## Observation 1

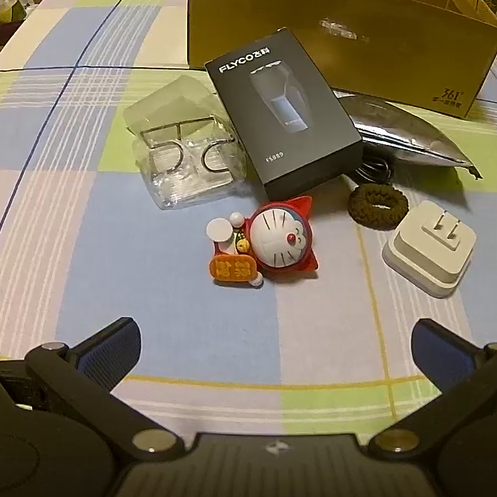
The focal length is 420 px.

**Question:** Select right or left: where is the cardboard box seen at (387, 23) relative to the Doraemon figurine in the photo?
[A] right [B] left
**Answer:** [A]

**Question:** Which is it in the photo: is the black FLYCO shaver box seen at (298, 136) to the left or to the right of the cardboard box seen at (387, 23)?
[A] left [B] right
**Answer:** [A]

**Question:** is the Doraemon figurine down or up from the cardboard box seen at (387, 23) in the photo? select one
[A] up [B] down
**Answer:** [B]

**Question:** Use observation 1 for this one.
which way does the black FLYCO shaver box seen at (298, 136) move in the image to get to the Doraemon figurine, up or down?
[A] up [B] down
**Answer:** [B]

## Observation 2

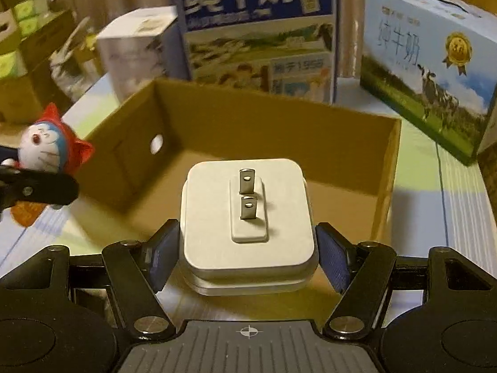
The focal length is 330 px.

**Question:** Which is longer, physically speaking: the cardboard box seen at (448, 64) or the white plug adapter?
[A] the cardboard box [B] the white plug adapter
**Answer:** [A]

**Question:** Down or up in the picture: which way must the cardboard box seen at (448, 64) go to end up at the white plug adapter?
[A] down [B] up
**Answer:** [A]

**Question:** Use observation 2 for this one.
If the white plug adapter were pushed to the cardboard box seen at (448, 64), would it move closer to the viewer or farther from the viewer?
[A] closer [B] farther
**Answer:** [B]

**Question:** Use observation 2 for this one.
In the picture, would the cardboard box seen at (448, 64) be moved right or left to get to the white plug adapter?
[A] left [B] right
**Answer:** [A]

